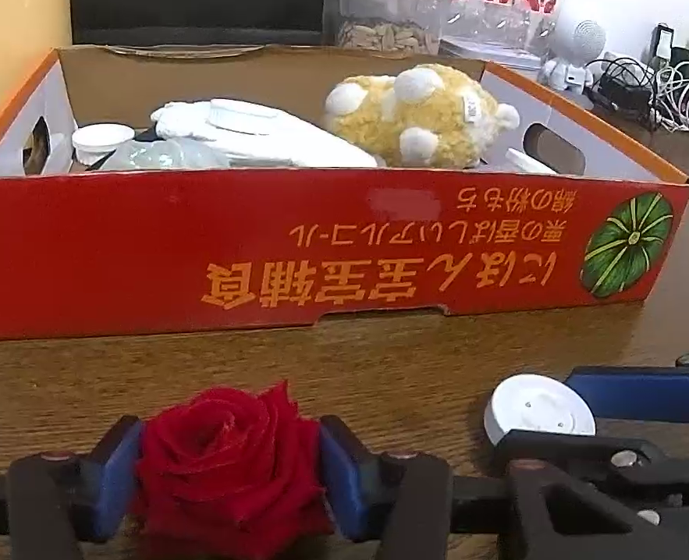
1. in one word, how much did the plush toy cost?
unknown
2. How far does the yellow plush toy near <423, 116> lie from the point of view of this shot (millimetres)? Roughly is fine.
273mm
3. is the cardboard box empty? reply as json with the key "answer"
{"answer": "no"}
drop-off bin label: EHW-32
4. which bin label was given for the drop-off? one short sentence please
the drop-off bin label is EHW-32.
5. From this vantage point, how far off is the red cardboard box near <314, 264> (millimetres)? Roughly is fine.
216mm
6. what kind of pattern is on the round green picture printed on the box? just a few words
light stripes fanning out from the middle
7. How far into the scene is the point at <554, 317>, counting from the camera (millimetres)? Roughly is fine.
269mm
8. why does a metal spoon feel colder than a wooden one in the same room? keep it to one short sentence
metal conducts heat away from your hand faster than wood does.
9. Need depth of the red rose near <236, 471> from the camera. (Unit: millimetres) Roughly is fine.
126mm
